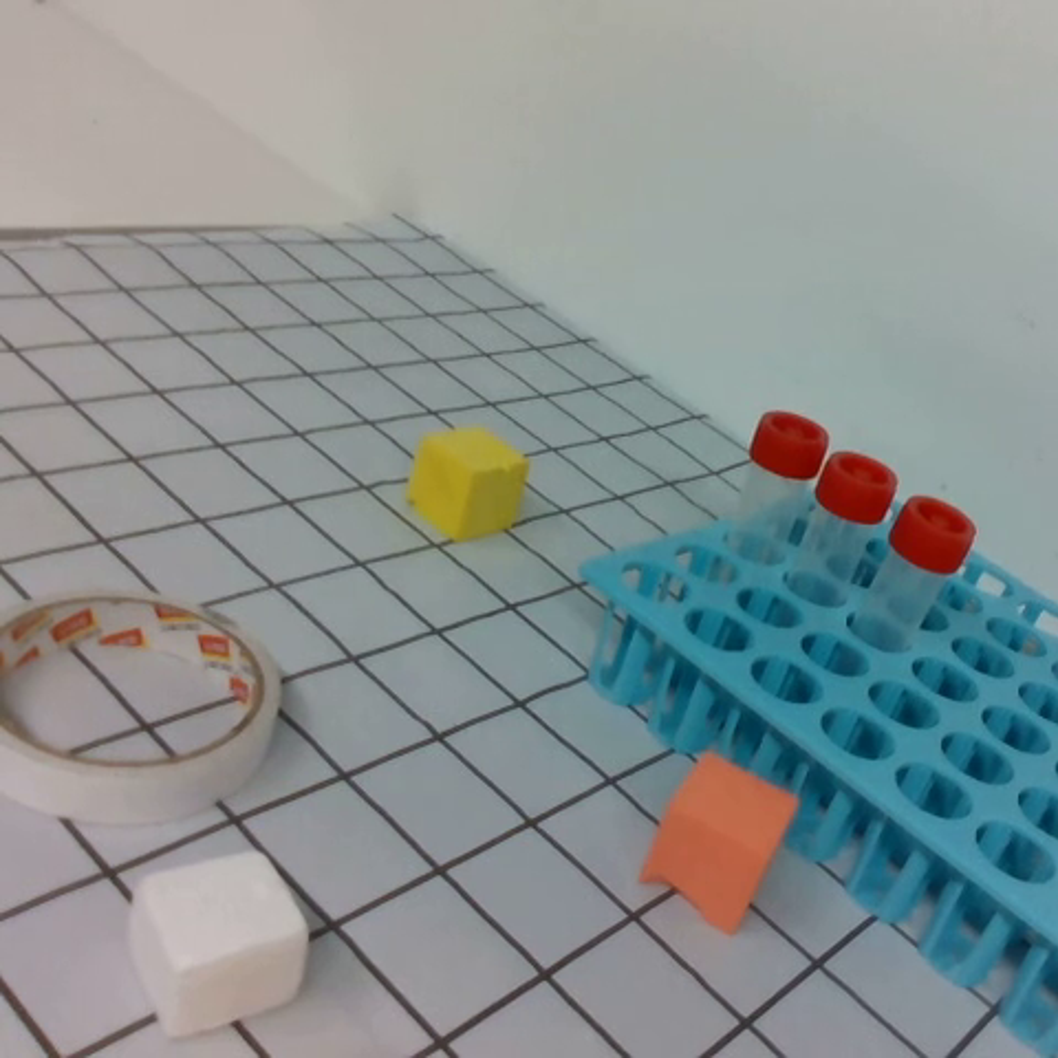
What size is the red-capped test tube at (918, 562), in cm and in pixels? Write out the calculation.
Real size ≈ 6.0 cm
Opposite edges: (876, 647), (947, 505)
Size in pixels = √((947 − 876)² + (647 − 505)²) = 159 px
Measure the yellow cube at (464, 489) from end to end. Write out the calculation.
Real size ≈ 4.9 cm
Opposite edges: (451, 536), (482, 428)
Size in pixels = √((482 − 451)² + (536 − 428)²) = 112 px
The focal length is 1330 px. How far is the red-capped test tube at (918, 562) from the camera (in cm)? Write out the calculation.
Depth = focal length × real size / size in pixels = 1330 × 6.0 / 159 = 50.2 cm
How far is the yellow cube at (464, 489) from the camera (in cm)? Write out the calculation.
Depth = focal length × real size / size in pixels = 1330 × 4.9 / 112 = 58.2 cm
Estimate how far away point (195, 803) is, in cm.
39.3
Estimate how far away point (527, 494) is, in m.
0.617
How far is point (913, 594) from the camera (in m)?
0.495
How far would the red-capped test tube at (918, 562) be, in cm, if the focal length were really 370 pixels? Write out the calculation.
Depth = focal length × real size / size in pixels = 370 × 6.0 / 159 = 14.0 cm
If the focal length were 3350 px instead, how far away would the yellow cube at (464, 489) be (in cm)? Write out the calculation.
Depth = focal length × real size / size in pixels = 3350 × 4.9 / 112 = 146.6 cm
